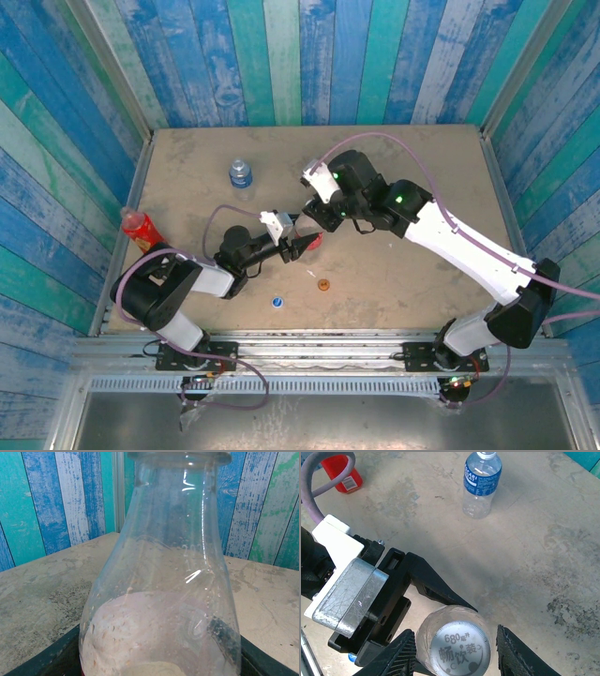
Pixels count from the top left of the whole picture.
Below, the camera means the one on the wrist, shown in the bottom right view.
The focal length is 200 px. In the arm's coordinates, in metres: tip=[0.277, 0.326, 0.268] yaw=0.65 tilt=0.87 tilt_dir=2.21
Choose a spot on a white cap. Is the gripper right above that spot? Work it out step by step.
White cap: pixel (460, 652)
Going straight down, the gripper lands at: (456, 638)
Gap right in the picture ~ 0.002 m
Gap up in the picture ~ -0.007 m
Picture right, in the arm's axes = (cos(yaw), sin(yaw)) = (cos(0.65), sin(0.65)) = (0.796, 0.605)
Picture up, in the arm's axes = (-sin(yaw), cos(yaw)) = (-0.605, 0.796)
Move = gap right * picture right + gap up * picture up = 0.002 * (0.796, 0.605) + (-0.007) * (-0.605, 0.796) = (0.006, -0.004) m
Target = tip + move = (0.277, 0.326) + (0.006, -0.004) = (0.283, 0.322) m
Length of the move = sqrt(0.006**2 + (-0.004)**2) = 0.007 m
Lined up (within 0.02 m)? 0.007 < 0.02, so yes
